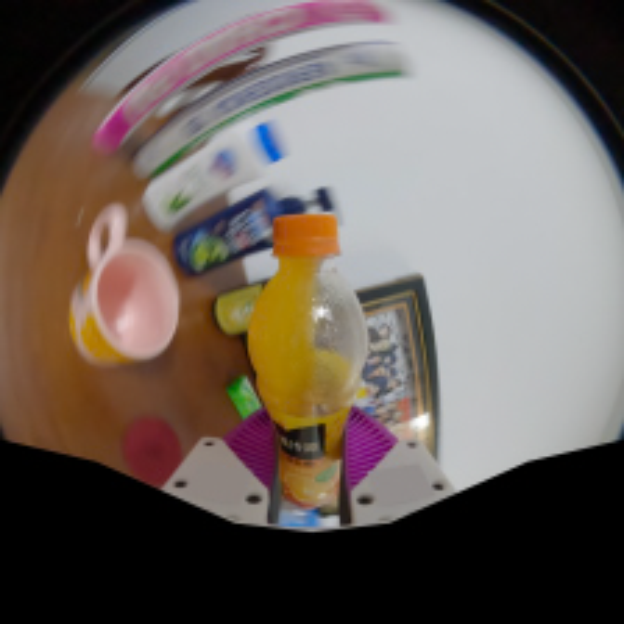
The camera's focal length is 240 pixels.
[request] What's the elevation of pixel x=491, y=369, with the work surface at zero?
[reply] It's 20 inches up.
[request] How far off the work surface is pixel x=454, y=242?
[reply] Its height is 18 inches.
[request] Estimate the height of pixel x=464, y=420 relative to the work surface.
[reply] It's 17 inches up.
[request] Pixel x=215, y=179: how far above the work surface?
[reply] It's 5 inches up.
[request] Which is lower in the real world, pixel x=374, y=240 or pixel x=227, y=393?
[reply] Pixel x=227, y=393 is lower.
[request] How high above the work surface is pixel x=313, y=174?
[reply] Its height is 8 inches.
